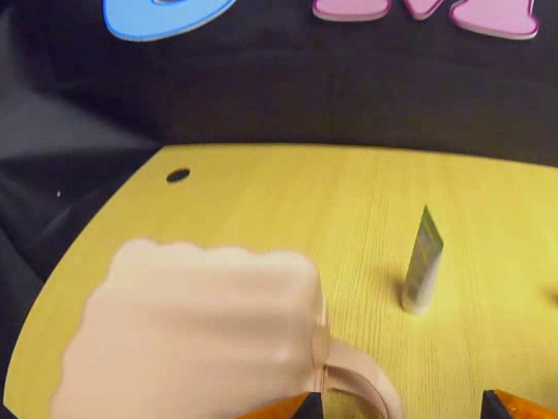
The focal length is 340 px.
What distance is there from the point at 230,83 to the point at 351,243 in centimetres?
42.6

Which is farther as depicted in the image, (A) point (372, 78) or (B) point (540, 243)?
(A) point (372, 78)

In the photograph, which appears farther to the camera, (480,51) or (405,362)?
(480,51)

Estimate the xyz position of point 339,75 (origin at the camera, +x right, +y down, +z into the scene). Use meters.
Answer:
(0.086, -0.272, 0.545)

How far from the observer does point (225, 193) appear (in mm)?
618

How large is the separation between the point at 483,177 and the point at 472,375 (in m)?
0.426

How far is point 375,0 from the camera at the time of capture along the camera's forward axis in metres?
0.411

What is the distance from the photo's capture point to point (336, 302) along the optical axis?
1.275ft

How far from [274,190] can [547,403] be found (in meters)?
0.553

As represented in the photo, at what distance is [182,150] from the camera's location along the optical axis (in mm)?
785

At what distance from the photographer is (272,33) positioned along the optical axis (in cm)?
51.6

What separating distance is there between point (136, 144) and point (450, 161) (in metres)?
0.753

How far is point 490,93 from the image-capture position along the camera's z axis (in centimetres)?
46.1

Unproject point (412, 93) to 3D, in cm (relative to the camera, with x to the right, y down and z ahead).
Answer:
(21.9, -24.2, 52.8)

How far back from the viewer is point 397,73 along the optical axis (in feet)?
1.663

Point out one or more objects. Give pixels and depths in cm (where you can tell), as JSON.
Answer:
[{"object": "wooden table", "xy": [488, 188], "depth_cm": 50.1}, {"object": "taller silver tube", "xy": [422, 261], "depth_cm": 30.3}, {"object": "pink suitcase", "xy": [198, 339]}]

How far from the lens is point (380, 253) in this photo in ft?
1.441

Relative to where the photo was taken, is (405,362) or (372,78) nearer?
(405,362)
